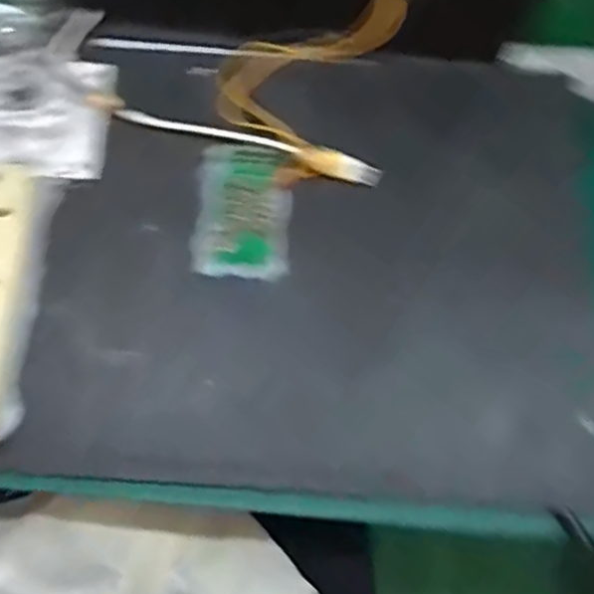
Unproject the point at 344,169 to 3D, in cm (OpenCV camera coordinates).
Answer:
(3.1, -8.4, 47.6)

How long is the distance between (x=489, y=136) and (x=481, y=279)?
0.355ft

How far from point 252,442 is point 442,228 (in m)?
0.227

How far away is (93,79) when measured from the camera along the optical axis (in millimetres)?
489

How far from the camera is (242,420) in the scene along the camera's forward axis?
0.465m

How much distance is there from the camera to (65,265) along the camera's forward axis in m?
0.459

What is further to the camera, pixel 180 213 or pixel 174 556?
pixel 174 556

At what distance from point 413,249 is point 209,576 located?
0.289 metres

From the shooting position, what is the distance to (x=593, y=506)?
0.467 meters

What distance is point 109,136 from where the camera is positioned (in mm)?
481

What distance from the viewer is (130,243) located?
46.2 cm

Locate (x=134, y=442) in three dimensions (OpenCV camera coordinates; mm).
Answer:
(-99, 88, 443)

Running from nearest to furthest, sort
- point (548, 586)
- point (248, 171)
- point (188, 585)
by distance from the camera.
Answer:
point (248, 171) → point (188, 585) → point (548, 586)

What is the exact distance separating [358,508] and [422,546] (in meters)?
0.692

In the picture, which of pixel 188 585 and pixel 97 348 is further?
pixel 188 585

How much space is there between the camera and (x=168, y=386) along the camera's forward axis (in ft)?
1.487

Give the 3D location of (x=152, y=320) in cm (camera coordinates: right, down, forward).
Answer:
(-9.1, 1.5, 45.4)

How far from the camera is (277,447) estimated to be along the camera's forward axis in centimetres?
46.7

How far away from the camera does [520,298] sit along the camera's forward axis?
54.0cm

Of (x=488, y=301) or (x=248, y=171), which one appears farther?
(x=488, y=301)

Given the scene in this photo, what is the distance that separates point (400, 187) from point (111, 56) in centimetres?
24.2

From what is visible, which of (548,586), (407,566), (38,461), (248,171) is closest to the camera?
(38,461)

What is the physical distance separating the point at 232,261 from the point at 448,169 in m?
0.204
